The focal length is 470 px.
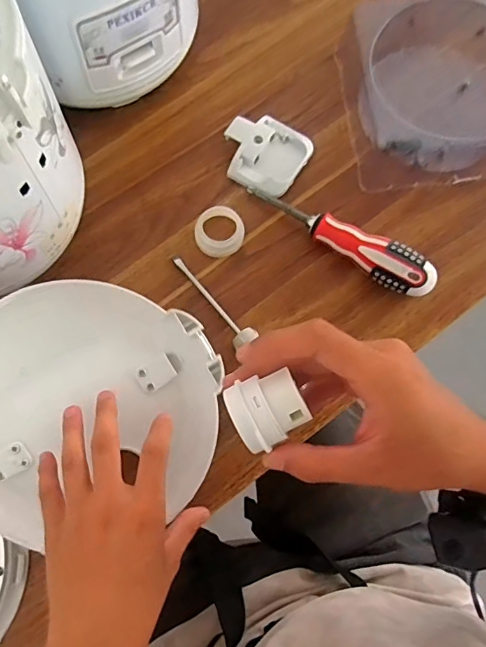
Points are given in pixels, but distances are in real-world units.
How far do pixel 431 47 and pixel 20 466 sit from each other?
0.579 m

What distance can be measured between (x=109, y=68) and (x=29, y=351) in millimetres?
258

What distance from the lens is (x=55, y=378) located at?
358 mm

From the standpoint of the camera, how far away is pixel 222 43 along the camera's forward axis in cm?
52.9

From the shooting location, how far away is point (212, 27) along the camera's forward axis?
534 millimetres

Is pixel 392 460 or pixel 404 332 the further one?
pixel 404 332

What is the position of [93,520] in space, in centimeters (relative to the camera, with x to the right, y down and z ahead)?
(-9.2, 12.2, 26.8)

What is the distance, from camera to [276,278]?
0.443 m

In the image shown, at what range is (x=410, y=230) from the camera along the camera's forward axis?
47.6 centimetres

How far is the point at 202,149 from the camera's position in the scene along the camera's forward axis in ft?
1.608

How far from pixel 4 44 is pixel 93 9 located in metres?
0.138

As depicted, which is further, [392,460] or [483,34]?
[483,34]

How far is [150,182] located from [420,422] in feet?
1.154

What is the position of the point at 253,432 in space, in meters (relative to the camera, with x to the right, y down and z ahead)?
(0.005, 0.056, 0.232)

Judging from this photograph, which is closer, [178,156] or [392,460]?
[392,460]

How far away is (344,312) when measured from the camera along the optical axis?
0.439m

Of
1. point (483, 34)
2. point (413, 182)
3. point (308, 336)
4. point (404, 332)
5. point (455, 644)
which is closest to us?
point (308, 336)

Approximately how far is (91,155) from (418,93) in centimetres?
33.6

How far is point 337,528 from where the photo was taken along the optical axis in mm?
527

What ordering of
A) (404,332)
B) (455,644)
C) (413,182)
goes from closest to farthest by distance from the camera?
(455,644) → (404,332) → (413,182)

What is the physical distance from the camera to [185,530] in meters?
0.321

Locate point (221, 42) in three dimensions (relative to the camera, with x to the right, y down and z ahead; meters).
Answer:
(-0.025, -0.287, 0.529)

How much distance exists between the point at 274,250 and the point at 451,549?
0.941 feet
